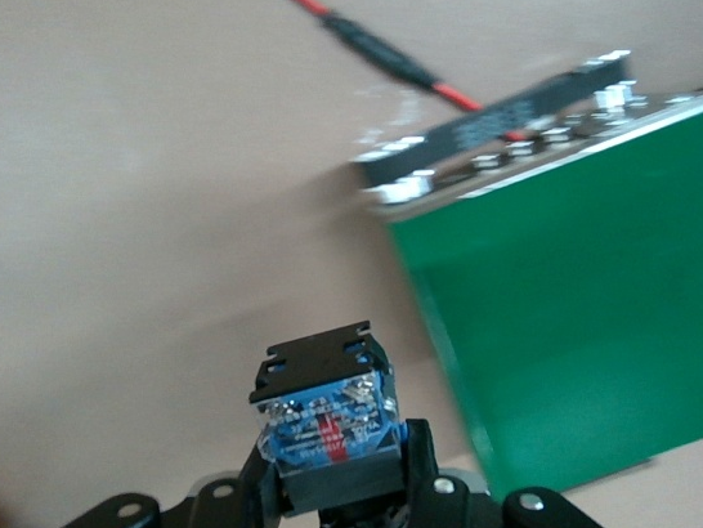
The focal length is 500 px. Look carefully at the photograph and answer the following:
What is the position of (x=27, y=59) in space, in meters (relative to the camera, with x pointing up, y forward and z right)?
(0.090, 0.226, -0.143)

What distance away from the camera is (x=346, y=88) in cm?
23.5

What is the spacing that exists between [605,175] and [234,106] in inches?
6.48

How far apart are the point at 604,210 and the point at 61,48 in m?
0.24

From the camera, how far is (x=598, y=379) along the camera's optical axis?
21.1 centimetres

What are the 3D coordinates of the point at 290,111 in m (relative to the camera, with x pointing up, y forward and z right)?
(0.072, 0.237, -0.029)

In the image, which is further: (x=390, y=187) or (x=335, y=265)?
(x=335, y=265)

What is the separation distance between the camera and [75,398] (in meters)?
0.28

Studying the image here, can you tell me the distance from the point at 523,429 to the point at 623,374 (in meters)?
0.05

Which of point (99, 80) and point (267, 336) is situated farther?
point (267, 336)

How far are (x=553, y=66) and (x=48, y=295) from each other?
0.908ft

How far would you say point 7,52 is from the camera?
0.738ft

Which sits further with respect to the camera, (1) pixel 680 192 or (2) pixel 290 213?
(2) pixel 290 213

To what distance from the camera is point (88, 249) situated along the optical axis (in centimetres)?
25.4

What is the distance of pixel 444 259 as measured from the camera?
0.19m

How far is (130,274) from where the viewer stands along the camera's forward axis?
10.21 inches

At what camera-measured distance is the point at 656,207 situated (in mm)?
187
